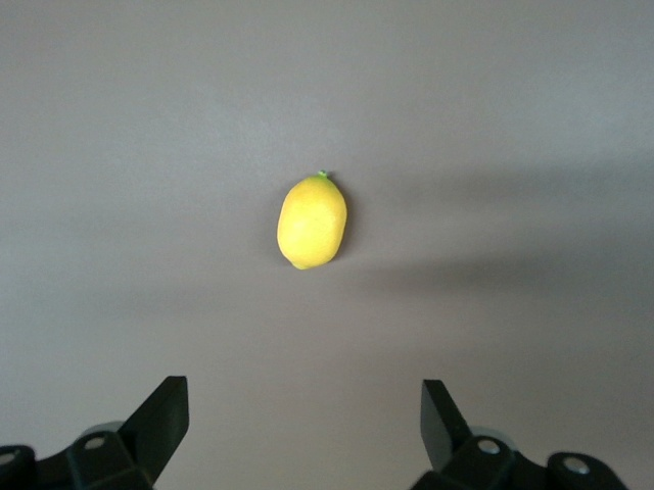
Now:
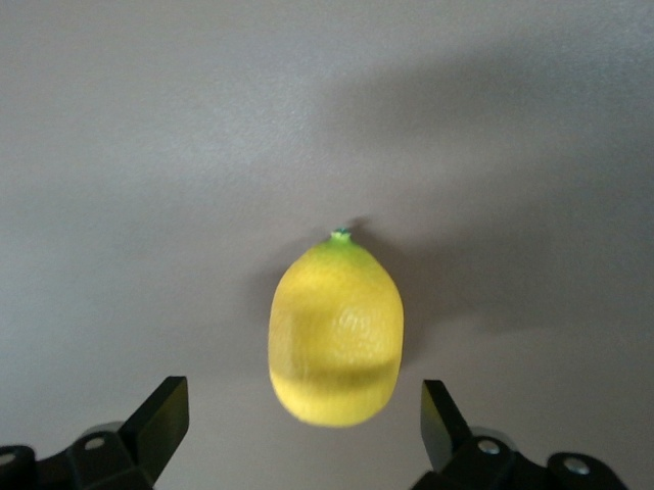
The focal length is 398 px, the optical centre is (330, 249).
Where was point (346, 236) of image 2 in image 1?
[325, 174]
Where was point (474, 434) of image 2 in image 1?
on the gripper
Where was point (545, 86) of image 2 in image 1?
[425, 122]
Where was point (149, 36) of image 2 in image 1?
[244, 67]
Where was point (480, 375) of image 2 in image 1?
[384, 268]
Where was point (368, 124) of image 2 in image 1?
[343, 126]
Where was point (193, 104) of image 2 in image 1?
[259, 103]
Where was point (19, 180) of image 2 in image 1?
[152, 127]
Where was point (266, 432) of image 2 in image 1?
[260, 296]
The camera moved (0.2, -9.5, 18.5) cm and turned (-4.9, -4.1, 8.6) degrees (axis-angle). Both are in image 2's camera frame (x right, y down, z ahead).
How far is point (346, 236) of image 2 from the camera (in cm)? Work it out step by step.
In image 1: (325, 174)
Lens distortion: small
Without the rotation = (325, 174) rotated by (4.9, 4.1, -8.6) degrees = (340, 138)
Shift in y = 138 − 236 = -98 px
Pixels from centre = 138 − 249 = -111 px
Depth = (focal length × move down − pixels from centre × move ahead) / shift = (398 × (-9.5) − (-111) × 18.5) / (-98) = (-3781 − (-2053.5)) / (-98) = -1727.5 / (-98) = 17.6 cm
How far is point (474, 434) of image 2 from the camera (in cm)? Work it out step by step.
In image 1: it moves with the camera, so can't triangulate
Depth ≈ 11.3 cm
